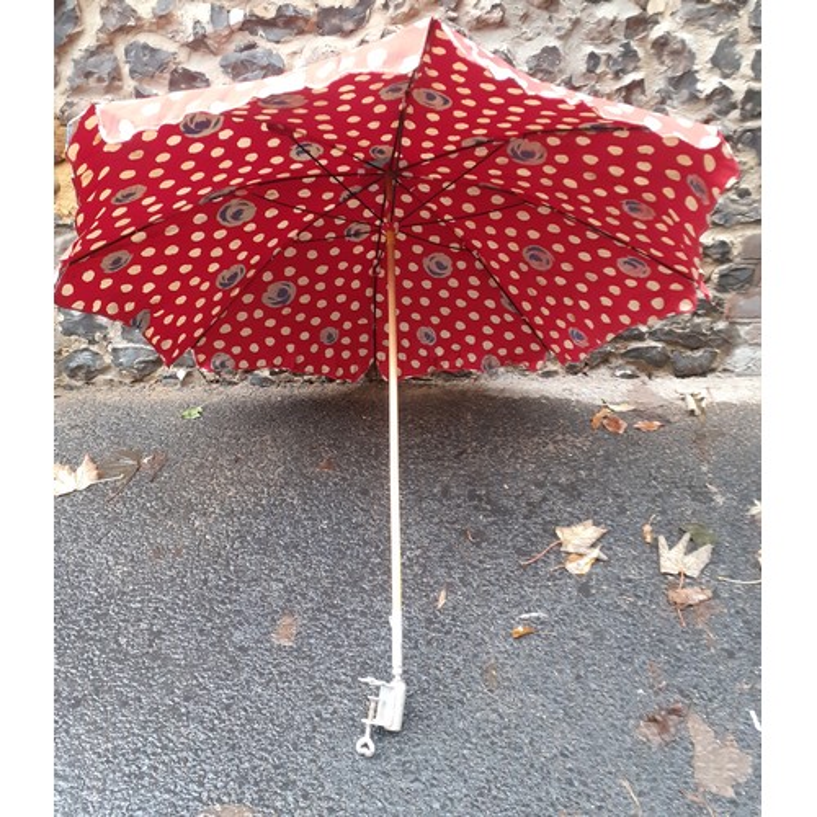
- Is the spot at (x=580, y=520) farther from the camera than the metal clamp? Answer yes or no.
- yes
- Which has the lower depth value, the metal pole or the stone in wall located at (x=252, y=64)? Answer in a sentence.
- It looks like the metal pole is nearer.
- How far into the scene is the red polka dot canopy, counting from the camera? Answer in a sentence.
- I'd say 5.5 feet.
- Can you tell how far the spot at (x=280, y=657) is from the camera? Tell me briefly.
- Depth: 5.3 feet.
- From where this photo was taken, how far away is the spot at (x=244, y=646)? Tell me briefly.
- 5.3 feet from the camera.
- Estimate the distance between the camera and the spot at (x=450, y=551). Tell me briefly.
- 5.9 feet.
